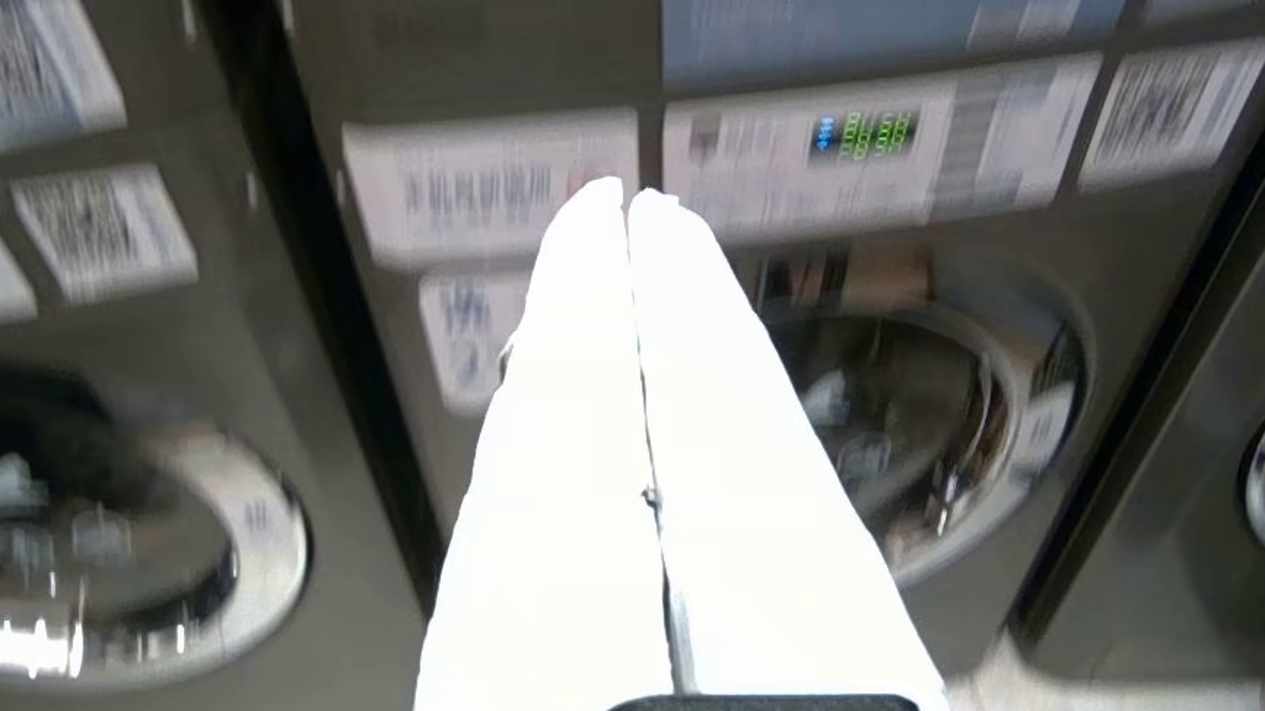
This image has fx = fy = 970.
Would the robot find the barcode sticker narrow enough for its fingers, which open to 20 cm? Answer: Yep
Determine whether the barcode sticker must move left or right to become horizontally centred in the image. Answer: Right
